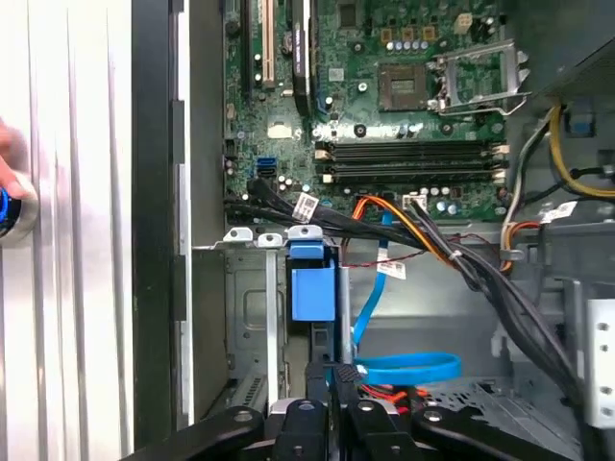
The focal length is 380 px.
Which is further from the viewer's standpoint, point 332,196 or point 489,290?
point 332,196

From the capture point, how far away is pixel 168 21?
0.601 feet

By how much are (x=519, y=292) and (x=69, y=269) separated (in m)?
0.385

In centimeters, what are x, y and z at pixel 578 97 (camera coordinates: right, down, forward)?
(21.6, -10.9, 29.8)

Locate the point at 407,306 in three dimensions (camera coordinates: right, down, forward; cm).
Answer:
(9.3, 6.5, 34.5)

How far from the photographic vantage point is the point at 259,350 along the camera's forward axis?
0.347 metres

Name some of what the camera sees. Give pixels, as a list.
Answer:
- looped blue data cable (408,367)

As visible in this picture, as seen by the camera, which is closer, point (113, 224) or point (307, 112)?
point (307, 112)

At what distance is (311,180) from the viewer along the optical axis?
33.4 cm

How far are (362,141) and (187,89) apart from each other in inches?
7.17

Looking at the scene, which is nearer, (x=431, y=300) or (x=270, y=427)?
(x=270, y=427)

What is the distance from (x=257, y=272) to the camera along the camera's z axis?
35.0 centimetres

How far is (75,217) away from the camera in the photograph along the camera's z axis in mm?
365

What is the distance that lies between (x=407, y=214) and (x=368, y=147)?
2.84 inches

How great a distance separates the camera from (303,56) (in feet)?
0.880

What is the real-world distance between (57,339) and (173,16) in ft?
1.059

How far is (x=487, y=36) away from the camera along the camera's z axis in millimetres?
328

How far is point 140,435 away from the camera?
0.580ft
